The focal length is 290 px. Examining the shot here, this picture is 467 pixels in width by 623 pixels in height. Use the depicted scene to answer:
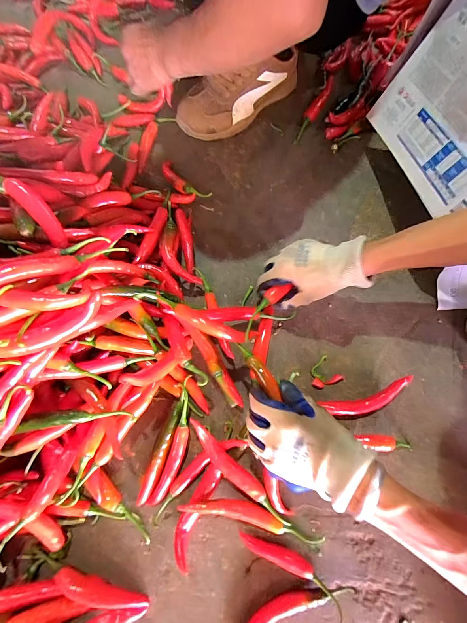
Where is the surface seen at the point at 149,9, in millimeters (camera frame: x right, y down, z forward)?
(-177, -661, 650)

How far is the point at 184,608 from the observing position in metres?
0.350

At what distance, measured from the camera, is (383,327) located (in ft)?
1.394

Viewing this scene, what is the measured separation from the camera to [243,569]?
353 mm

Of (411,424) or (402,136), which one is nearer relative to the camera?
(411,424)

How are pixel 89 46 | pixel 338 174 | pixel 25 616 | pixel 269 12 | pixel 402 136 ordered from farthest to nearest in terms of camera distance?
pixel 89 46 → pixel 338 174 → pixel 402 136 → pixel 25 616 → pixel 269 12

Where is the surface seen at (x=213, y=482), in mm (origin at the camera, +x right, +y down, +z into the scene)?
(-22, 217, 375)

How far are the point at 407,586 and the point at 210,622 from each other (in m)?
0.239

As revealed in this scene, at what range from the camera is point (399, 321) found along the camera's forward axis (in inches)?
16.74

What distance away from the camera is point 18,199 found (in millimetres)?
340

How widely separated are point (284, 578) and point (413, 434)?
9.49 inches

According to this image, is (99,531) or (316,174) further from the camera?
(316,174)

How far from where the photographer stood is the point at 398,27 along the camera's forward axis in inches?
22.23

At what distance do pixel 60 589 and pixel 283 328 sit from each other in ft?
1.316

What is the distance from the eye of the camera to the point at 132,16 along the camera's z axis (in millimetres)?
647

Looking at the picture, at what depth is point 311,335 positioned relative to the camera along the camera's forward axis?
42.9 centimetres

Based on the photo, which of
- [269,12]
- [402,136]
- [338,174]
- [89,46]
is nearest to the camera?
[269,12]

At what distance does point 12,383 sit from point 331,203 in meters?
0.504

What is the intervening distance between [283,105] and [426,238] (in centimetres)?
41.5

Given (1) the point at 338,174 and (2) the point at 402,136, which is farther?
(1) the point at 338,174

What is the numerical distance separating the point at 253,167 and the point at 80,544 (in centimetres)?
60.8

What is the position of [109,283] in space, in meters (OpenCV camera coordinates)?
(-0.157, -0.038, 0.395)

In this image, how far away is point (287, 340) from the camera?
430 mm
